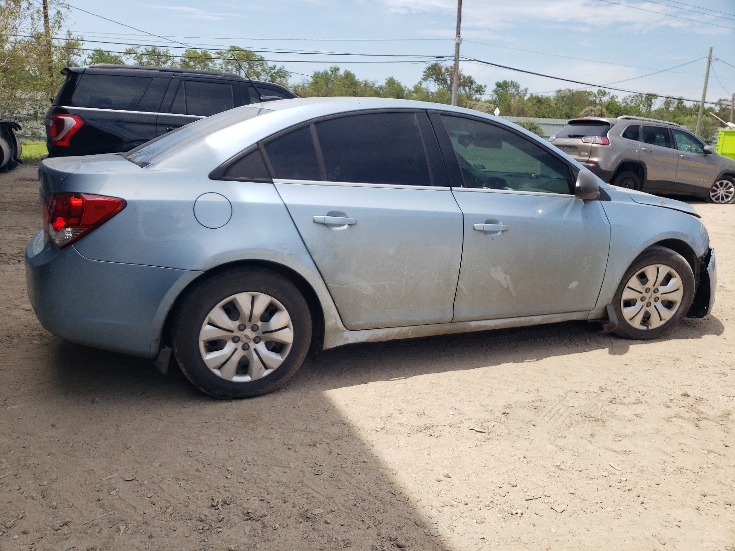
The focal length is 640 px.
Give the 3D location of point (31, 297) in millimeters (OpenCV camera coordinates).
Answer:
(-1770, 117, 3367)

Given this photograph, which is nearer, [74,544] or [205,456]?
[74,544]

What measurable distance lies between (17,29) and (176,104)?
11.2 meters

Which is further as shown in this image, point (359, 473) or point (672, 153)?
point (672, 153)

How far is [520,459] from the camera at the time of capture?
3016mm

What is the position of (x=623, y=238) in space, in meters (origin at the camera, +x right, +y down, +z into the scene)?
(1.76, -0.26, 4.41)

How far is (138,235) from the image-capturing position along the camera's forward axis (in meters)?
3.14

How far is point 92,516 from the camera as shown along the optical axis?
7.97 feet

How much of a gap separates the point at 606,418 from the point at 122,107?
7.11 metres

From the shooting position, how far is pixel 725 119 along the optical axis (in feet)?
246

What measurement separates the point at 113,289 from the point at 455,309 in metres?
1.96

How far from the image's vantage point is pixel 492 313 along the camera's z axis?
408 centimetres

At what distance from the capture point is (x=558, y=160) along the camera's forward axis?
4.32m

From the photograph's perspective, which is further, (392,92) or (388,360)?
(392,92)

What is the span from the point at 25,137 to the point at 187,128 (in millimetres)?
21384

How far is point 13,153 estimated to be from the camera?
50.0 ft

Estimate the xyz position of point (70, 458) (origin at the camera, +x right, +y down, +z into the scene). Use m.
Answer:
(-1.31, 0.81, 2.83)

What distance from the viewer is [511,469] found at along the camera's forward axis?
2.91 metres

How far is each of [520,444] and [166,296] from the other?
1.90m

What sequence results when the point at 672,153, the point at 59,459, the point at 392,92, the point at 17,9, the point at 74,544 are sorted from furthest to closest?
the point at 392,92 → the point at 17,9 → the point at 672,153 → the point at 59,459 → the point at 74,544

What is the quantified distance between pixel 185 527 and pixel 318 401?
1.25 m

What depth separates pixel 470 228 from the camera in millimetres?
3865

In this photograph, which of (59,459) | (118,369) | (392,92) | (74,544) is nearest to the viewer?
(74,544)
